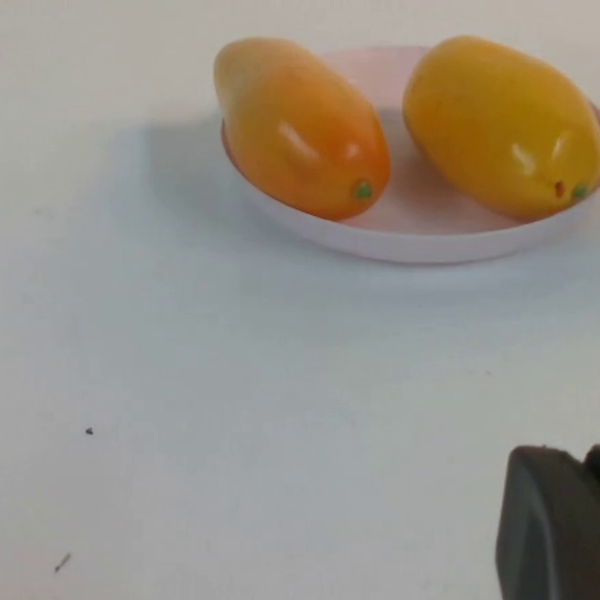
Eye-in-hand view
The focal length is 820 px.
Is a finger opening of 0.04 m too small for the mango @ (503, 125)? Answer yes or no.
yes

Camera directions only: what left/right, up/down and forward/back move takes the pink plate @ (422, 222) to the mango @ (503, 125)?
right 0.03 m, then up 0.04 m, then back 0.03 m

